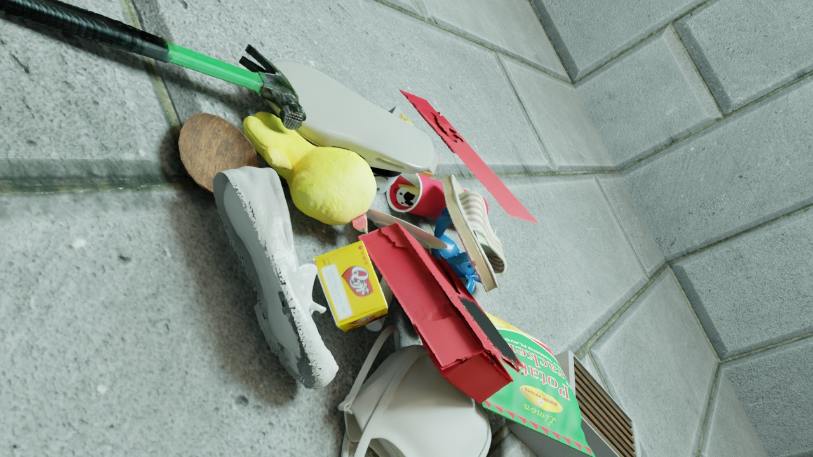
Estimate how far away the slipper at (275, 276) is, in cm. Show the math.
Opposite edges: (241, 166), (320, 388)
Physical size across the line of sight ≈ 24.9 cm
Size in pixels = √((320 − 241)² + (388 − 166)²) = 236 px
Focal length ≈ 580 px
Depth = focal length × physical size ÷ size in pixels = 580 × 24.9 ÷ 236 = 61.2 cm
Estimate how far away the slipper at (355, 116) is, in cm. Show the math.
Opposite edges: (273, 63), (437, 158)
Physical size across the line of sight ≈ 27.5 cm
Size in pixels = √((437 − 273)² + (158 − 63)²) = 190 px
Depth = focal length × physical size ÷ size in pixels = 580 × 27.5 ÷ 190 = 83.9 cm
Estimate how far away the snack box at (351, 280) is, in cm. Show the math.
Opposite edges: (336, 249), (364, 324)
Physical size across the line of sight ≈ 9.6 cm
Size in pixels = √((364 − 336)² + (324 − 249)²) = 80 px
Depth = focal length × physical size ÷ size in pixels = 580 × 9.6 ÷ 80 = 69.6 cm
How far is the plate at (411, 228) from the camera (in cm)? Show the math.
Opposite edges: (366, 212), (446, 248)
Physical size across the line of sight ≈ 12.5 cm
Size in pixels = √((446 − 366)² + (248 − 212)²) = 88 px
Depth = focal length × physical size ÷ size in pixels = 580 × 12.5 ÷ 88 = 82.4 cm
